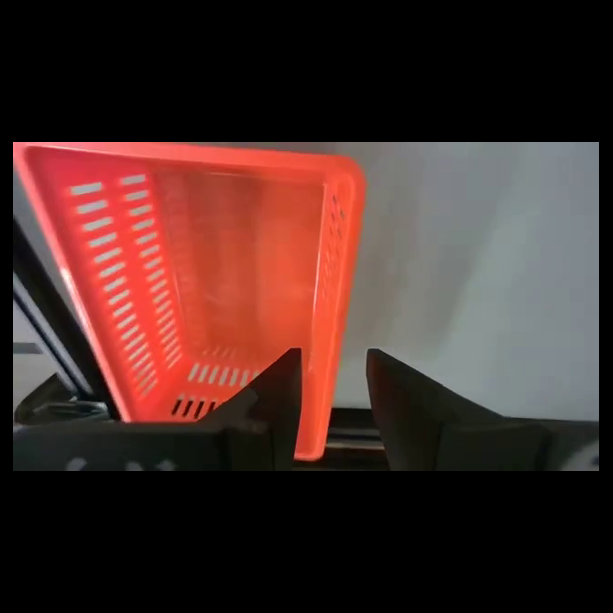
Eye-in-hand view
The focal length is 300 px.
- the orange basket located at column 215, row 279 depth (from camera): 21.0 cm
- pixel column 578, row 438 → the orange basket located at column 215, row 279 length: 20.4 cm
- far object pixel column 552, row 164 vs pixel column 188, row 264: Pixel column 188, row 264
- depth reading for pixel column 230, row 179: 17.2 cm
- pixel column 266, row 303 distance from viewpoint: 21.8 cm
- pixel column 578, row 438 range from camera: 3.5 cm
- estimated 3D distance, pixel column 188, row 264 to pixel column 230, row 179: 6.6 cm
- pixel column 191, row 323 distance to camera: 22.7 cm
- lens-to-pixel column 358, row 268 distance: 20.5 cm
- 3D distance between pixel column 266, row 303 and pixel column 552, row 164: 18.7 cm
